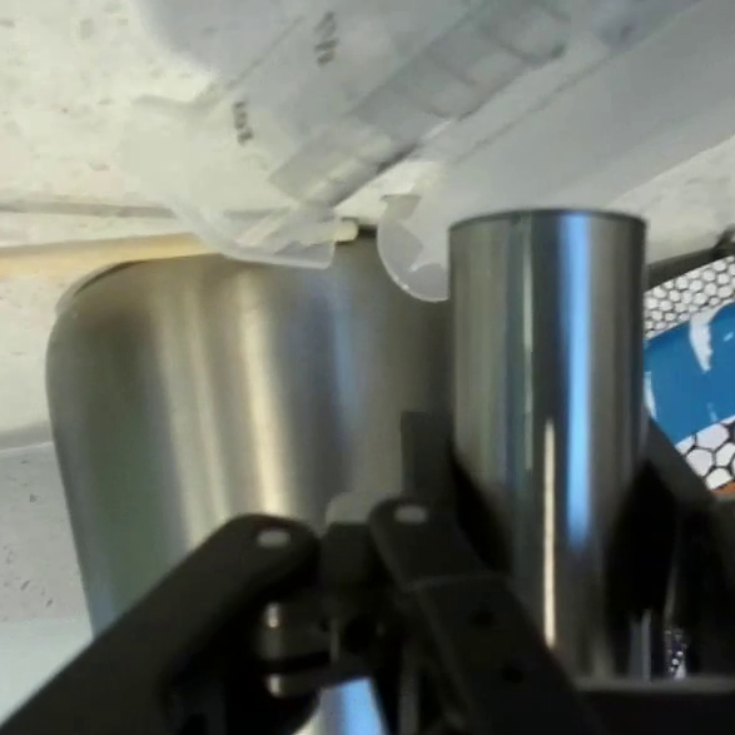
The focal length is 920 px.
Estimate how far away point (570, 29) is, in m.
0.12
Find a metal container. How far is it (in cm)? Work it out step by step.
Pixel: (547, 412)
Endpoints: (453, 440), (644, 440)
Apparent size = 644 - 453 = 191 px
Actual size ~ 2.8 cm
Depth = focal length * actual size / apparent size = 920 * 2.8 / 191 = 13.5 cm
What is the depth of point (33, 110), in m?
0.18
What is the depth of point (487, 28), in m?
0.12
